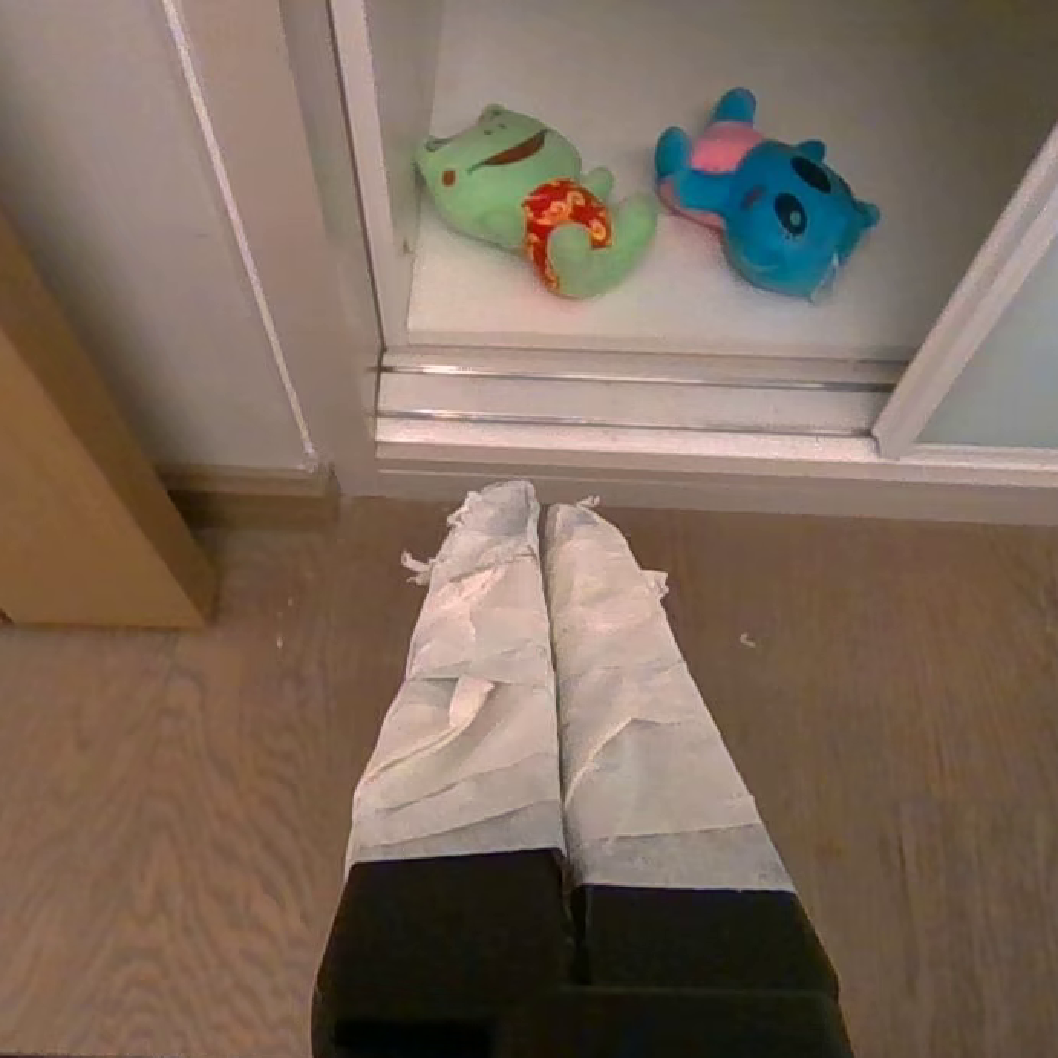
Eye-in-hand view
Q: If the robot picked up the green plush toy at pixel (513, 193), which horizontal direction would it need to carry it to reach the blue plush toy at pixel (751, 186)? Format: JSON
A: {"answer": "right"}
Q: If the fingers spread to 0.052 m, is the green plush toy at pixel (513, 193) narrow enough for them? Format: JSON
A: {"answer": false}
